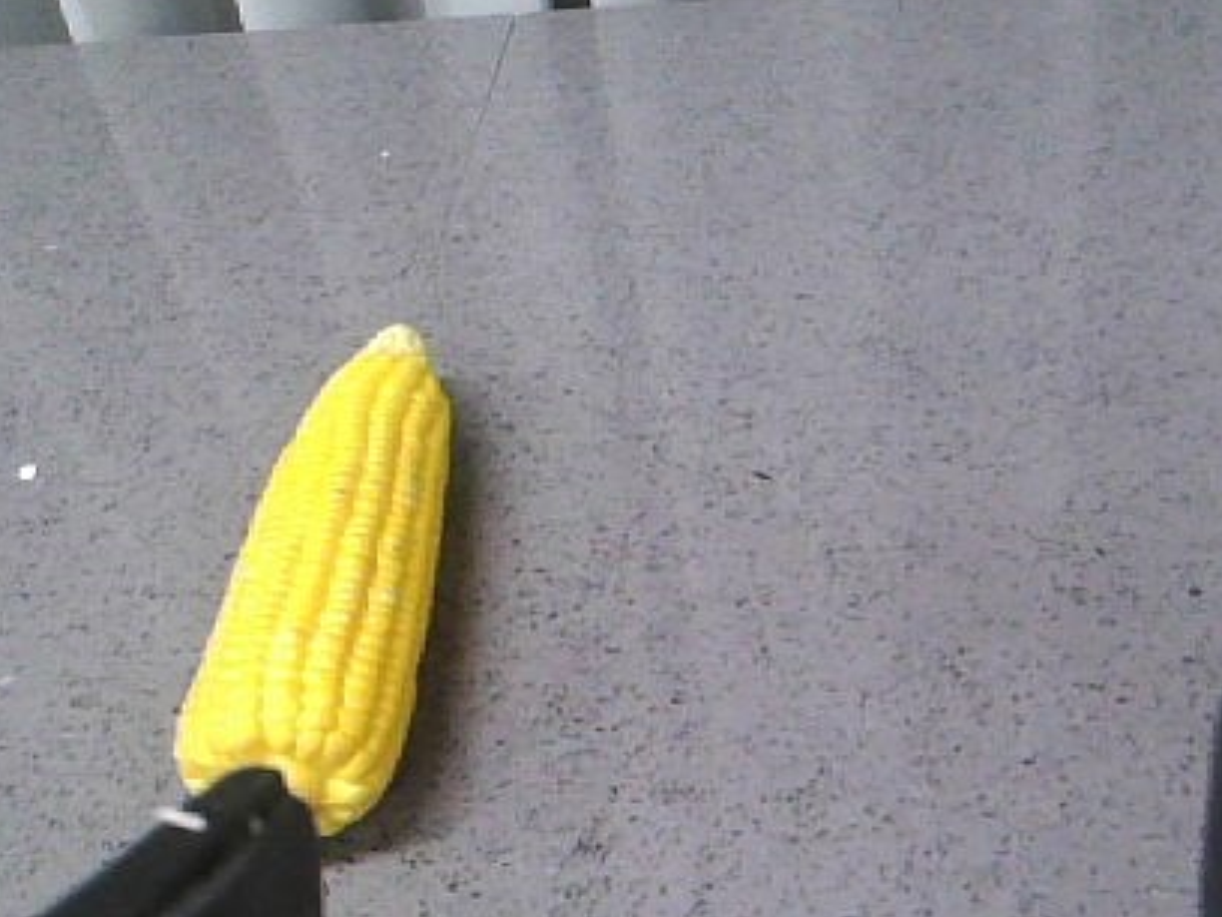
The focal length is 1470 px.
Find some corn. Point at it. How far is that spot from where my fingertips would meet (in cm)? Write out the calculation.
Where the fingertips would meet: pixel (780, 861), depth ≈ 11.7 cm
Corn: pixel (309, 669), depth ≈ 32.8 cm
Ahead = object depth - fingertip depth = 32.8 - 11.7 = 21.1 cm
Right of the fingertips ≈ -9.9 cm
Down from the fingertips ≈ 1.5 cm
Distance = √(ahead² + right² + down²) = √(21.1² + (-9.9)² + 1.5²) = 23.4 cm
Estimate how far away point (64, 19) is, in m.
0.764
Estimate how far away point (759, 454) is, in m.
0.446
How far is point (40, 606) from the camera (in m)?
0.418
